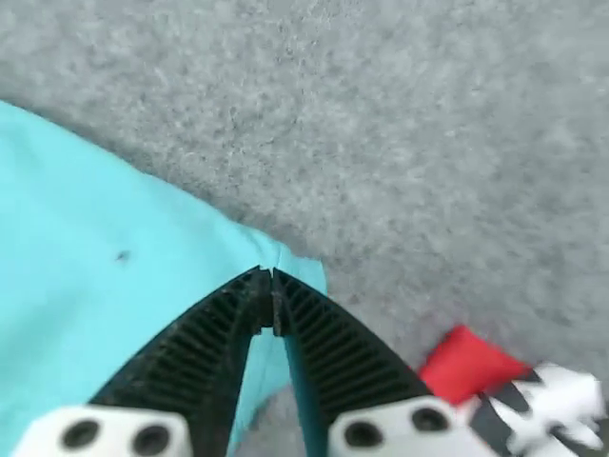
Query: Quick one: depth of the point at column 447, row 131?
Result: around 183 millimeters
Query: What's the camera depth reading for the point at column 295, row 49?
Result: around 166 millimeters
Query: For this image, is the camera closer to the point at column 43, row 307 or not, when compared with the point at column 418, row 323?
Result: yep
Query: What's the distance to the point at column 71, row 301 from the camera position?
Result: around 162 millimeters
